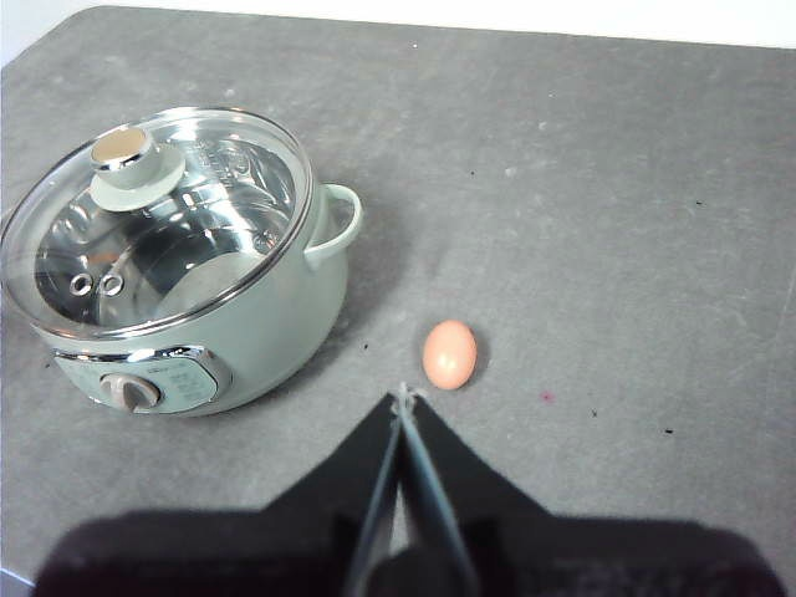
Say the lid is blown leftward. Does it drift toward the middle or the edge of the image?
the edge

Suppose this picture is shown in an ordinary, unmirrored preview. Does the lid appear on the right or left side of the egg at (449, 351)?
left

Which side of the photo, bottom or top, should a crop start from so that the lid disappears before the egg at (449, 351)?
top

